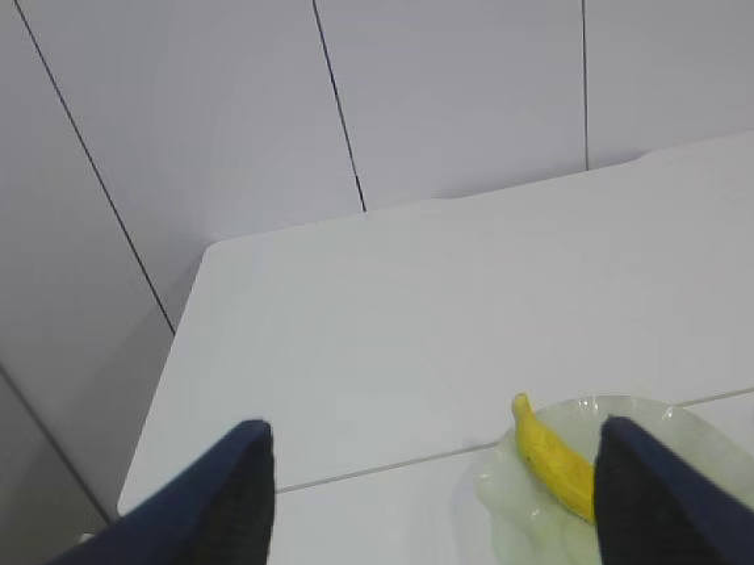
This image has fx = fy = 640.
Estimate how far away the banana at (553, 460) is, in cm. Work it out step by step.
True size ≈ 3.8 cm
Endpoints: (536, 476), (568, 446)
Size in the image = √((568 − 536)² + (476 − 446)²) = 44 px
Distance = focal length × true size ÷ size in the image = 640 × 3.8 ÷ 44 = 55.3 cm
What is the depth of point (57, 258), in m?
1.136
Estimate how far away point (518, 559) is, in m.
0.485
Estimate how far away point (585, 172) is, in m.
1.129
